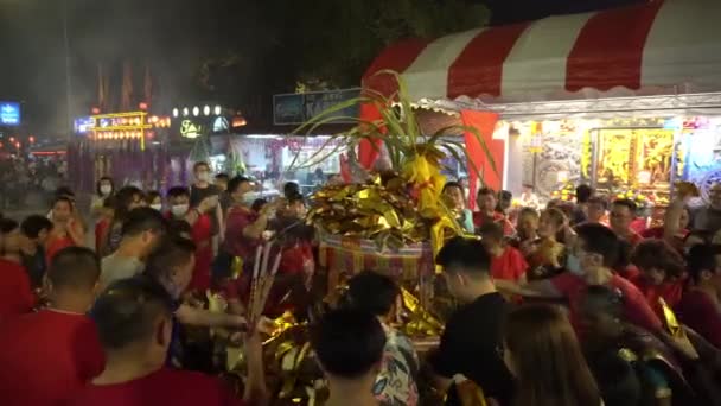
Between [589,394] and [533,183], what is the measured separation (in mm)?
8450

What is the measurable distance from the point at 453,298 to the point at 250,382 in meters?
1.19

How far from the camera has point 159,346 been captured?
1696 millimetres

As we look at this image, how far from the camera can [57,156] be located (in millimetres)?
30891

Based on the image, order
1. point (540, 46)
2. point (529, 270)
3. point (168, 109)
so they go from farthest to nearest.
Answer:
point (168, 109) → point (540, 46) → point (529, 270)

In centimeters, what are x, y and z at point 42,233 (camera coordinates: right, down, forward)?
(-253, 24, 462)

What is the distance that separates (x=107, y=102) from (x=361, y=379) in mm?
22621

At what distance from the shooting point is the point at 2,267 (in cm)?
284

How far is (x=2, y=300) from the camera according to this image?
9.20ft

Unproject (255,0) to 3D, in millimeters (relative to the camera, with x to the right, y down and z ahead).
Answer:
(-2213, -4264, 12297)

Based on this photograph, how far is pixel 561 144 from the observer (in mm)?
9461

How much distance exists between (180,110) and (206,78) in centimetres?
251

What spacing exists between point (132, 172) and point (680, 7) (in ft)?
52.3

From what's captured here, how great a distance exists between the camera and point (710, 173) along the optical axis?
8039 millimetres

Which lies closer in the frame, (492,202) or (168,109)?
(492,202)

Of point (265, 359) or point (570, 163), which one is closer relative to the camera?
point (265, 359)

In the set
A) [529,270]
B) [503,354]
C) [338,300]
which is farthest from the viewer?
[529,270]

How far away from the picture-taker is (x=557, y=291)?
9.98 ft

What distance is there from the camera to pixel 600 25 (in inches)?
199

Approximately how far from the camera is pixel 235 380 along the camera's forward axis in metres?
2.54

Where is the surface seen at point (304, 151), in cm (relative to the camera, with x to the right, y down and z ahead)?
(-108, -99, 1119)

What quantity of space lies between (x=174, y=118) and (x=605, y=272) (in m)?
16.2

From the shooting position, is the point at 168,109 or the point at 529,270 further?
the point at 168,109
